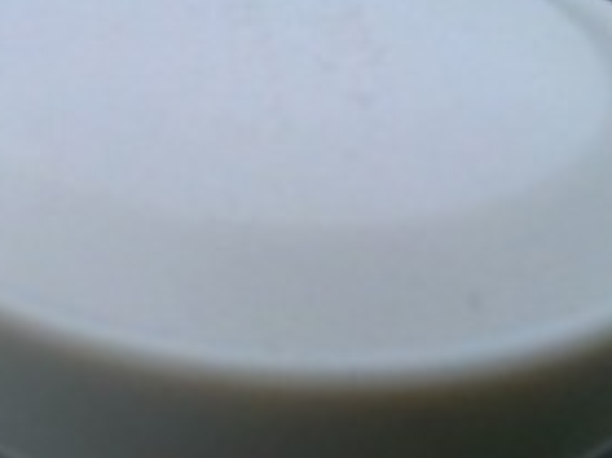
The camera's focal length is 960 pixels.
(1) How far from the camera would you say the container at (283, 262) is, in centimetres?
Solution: 5.5
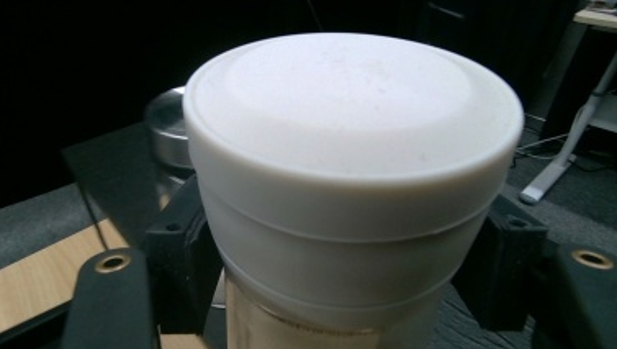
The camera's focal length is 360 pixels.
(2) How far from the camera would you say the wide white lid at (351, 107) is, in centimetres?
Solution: 6.2
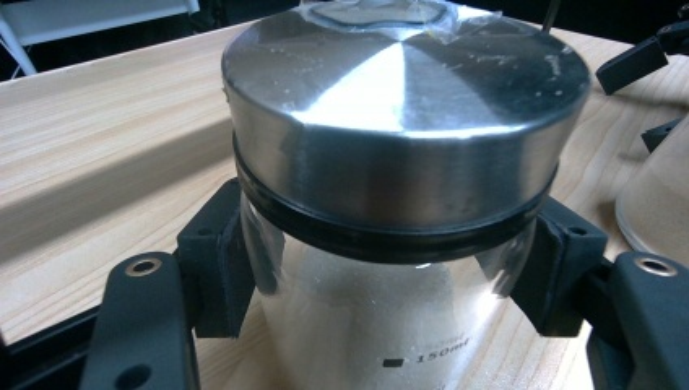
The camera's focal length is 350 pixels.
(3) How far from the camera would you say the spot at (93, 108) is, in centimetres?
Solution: 32.8
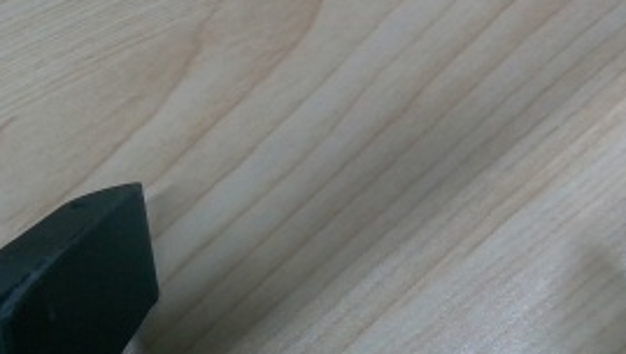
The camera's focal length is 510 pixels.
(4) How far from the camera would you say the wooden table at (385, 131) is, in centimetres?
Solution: 9.3
